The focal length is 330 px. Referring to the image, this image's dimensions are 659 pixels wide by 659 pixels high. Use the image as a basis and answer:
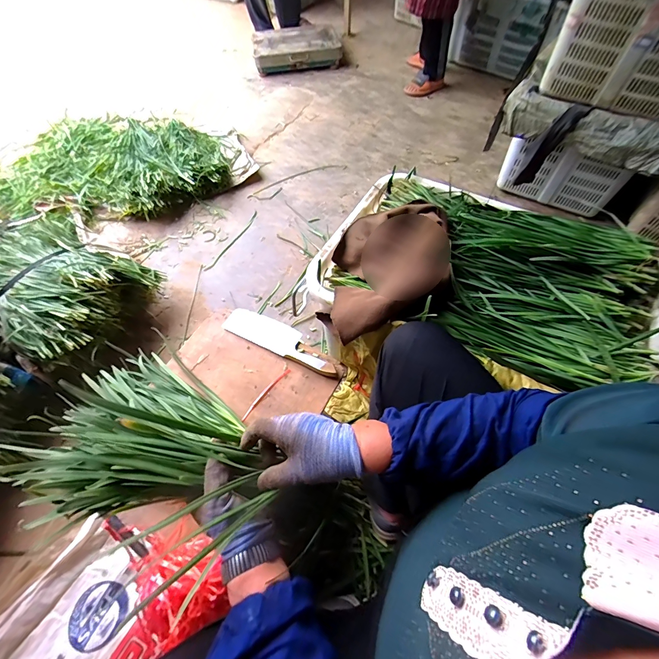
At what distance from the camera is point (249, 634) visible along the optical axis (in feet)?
1.007

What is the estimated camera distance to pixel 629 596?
173 millimetres

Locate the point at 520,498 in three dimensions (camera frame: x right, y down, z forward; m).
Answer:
(0.149, 0.132, 0.260)

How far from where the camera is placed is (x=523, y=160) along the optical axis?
4.224 feet

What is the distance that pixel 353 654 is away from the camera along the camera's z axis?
0.365 metres

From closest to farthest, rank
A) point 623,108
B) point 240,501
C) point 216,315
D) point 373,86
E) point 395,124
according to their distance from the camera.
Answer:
point 240,501
point 216,315
point 623,108
point 395,124
point 373,86

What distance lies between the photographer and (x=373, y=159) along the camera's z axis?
5.104 feet

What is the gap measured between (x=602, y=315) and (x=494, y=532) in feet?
1.896

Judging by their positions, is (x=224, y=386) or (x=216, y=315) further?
(x=216, y=315)

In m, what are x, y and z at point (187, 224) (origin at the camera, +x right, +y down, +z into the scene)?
(-0.571, -0.422, 1.336)

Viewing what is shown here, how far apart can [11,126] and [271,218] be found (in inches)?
59.95

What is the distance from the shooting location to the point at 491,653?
212mm

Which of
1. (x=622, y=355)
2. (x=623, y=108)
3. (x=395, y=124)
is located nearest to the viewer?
(x=622, y=355)

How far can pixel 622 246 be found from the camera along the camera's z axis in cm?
69.3

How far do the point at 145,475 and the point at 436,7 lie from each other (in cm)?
218.8

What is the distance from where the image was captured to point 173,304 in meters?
1.131

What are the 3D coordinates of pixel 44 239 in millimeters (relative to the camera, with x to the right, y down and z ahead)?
(-852, -270, 994)

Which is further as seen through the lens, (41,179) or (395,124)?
(395,124)

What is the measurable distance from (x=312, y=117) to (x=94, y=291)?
1481 mm

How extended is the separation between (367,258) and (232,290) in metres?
0.581

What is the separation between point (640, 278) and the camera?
67.0 cm

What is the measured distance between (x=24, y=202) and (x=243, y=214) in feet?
2.698

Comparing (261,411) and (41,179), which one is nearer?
(261,411)
